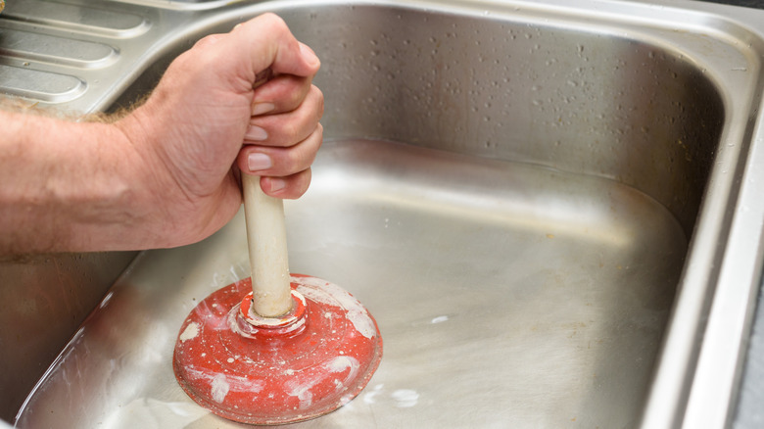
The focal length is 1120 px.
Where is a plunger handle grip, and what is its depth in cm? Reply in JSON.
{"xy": [266, 250], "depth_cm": 66.7}
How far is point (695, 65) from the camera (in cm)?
75.8
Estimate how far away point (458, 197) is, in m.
0.860
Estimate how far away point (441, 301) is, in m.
0.770
